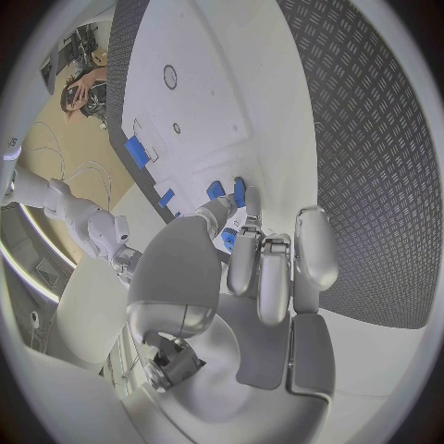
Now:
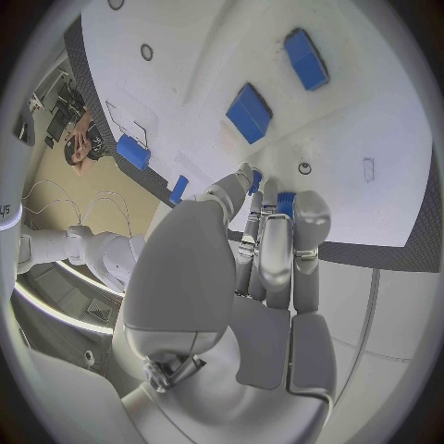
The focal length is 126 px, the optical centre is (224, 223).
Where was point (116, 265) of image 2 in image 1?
[99, 233]
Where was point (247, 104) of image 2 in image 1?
[215, 190]
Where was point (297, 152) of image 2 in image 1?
[237, 211]
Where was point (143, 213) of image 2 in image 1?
[115, 189]
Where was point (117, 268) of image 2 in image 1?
[99, 236]
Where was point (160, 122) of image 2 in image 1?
[168, 153]
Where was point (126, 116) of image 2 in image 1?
[147, 137]
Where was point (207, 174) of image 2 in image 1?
[188, 196]
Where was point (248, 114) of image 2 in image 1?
[214, 194]
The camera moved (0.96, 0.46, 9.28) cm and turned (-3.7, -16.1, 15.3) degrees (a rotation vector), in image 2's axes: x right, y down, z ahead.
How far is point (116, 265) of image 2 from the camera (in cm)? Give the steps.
Match in image 1: (99, 233)
Lens distortion: too large to triangulate
Depth by eye ≈ 19.9 cm
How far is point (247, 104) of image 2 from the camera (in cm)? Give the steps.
Match in image 1: (215, 190)
Lens distortion: too large to triangulate
Depth by eye ≈ 5.2 cm
